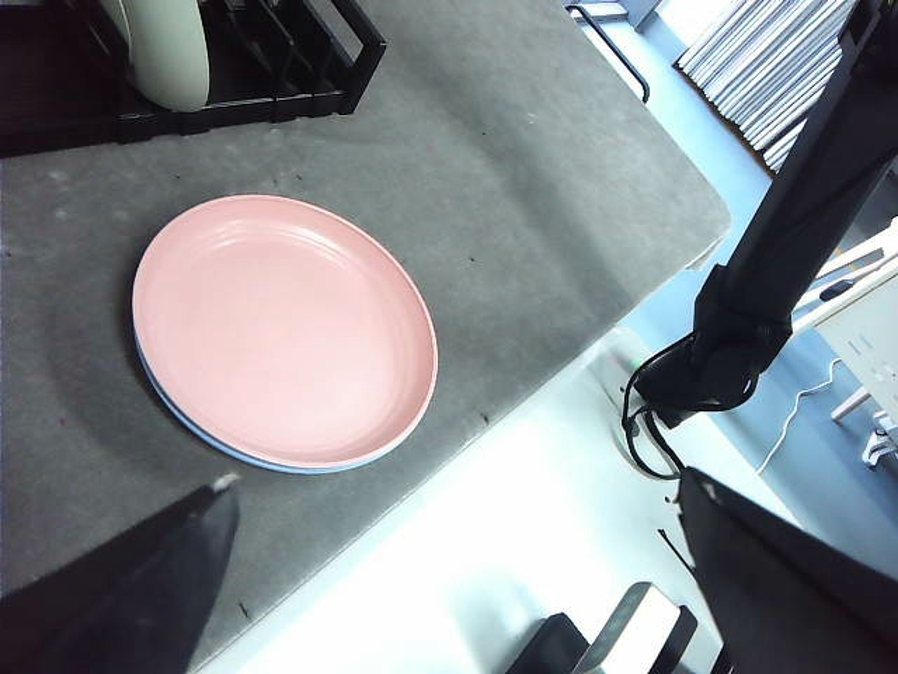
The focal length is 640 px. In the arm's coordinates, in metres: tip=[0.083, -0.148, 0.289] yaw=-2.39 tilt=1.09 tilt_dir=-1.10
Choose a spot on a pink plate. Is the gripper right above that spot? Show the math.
Pink plate: pixel (281, 327)
Spot straight below the gripper: below the picture
Error right in the picture ≈ -0.003 m
Error up in the picture ≈ 0.225 m
Picture right, in the arm's axes = (cos(yaw), sin(yaw)) = (cos(-2.39), sin(-2.39)) = (-0.731, -0.683)
Picture up, in the arm's axes = (-sin(yaw), cos(yaw)) = (0.683, -0.731)
Move = error right × picture right + error up × picture up = -0.003 × (-0.731, -0.683) + 0.225 × (0.683, -0.731) = (0.156, -0.162) m
Goal = tip + move = (0.083, -0.148) + (0.156, -0.162) = (0.239, -0.310) m
Length of the move = √(0.156² + (-0.162)²) = 0.225 m
Lined up (within 0.02 m)? 0.225 ≥ 0.02, so no
